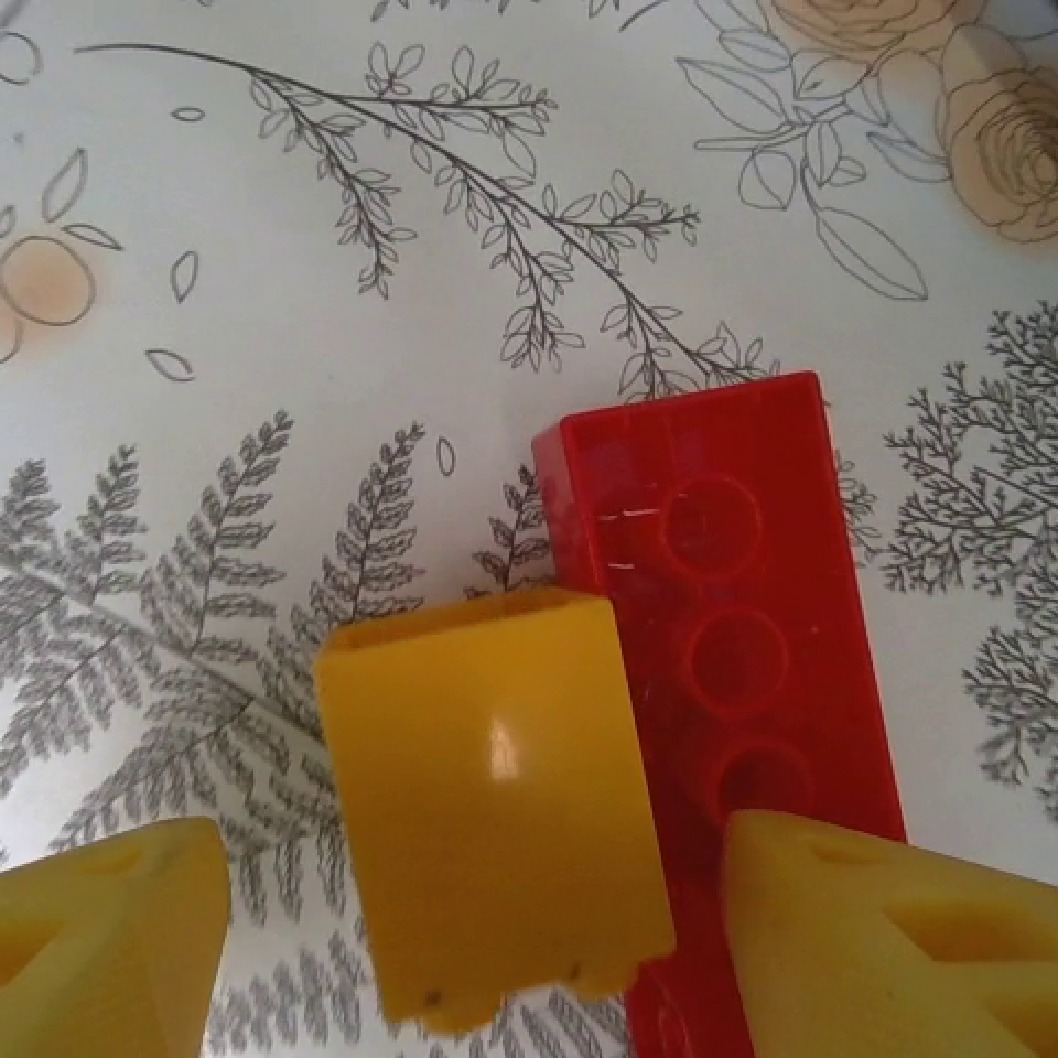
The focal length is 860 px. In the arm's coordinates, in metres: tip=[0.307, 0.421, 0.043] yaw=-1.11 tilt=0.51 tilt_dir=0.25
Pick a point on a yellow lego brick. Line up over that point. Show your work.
Yellow lego brick: pixel (492, 827)
Where the gripper would land: (475, 856)
Gap right in the image ~ 0.001 m
Gap up in the image ~ 0.005 m
Image right, in the arm's axes = (cos(yaw), sin(yaw)) = (cos(-1.11), sin(-1.11)) = (0.445, -0.896)
Image up, in the arm's axes = (-sin(yaw), cos(yaw)) = (0.896, 0.445)
Move = gap right * image right + gap up * image up = 0.001 * (0.445, -0.896) + 0.005 * (0.896, 0.445) = (0.005, 0.001) m
Target = tip + move = (0.307, 0.421) + (0.005, 0.001) = (0.312, 0.422) m
Length of the move = sqrt(0.005**2 + 0.001**2) = 0.005 m
Lined up already (within 0.02 m)? 0.005 < 0.02, so yes
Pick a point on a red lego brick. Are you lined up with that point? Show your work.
Red lego brick: pixel (724, 598)
Where the gripper would land: (475, 856)
Gap right in the image ~ 0.030 m
Gap up in the image ~ 0.027 m
Image right, in the arm's axes = (cos(yaw), sin(yaw)) = (cos(-1.11), sin(-1.11)) = (0.445, -0.896)
Image up, in the arm's axes = (-sin(yaw), cos(yaw)) = (0.896, 0.445)
Move = gap right * image right + gap up * image up = 0.030 * (0.445, -0.896) + 0.027 * (0.896, 0.445) = (0.038, -0.015) m
Target = tip + move = (0.307, 0.421) + (0.038, -0.015) = (0.345, 0.406) m
Length of the move = sqrt(0.038**2 + (-0.015)**2) = 0.041 m
Lined up (within 0.02 m)? 0.041 >= 0.02, so no
